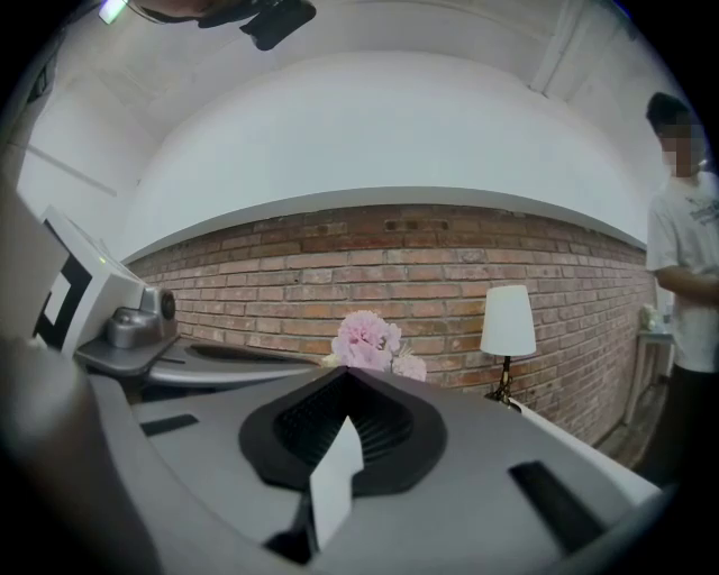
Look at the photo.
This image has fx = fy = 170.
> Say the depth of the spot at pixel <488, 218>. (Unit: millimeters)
514mm.
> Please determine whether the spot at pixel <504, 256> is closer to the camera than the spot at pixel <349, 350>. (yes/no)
no
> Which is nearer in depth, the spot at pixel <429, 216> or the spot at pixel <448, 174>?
The spot at pixel <448, 174> is closest.
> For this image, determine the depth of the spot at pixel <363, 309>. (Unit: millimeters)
About 534mm.
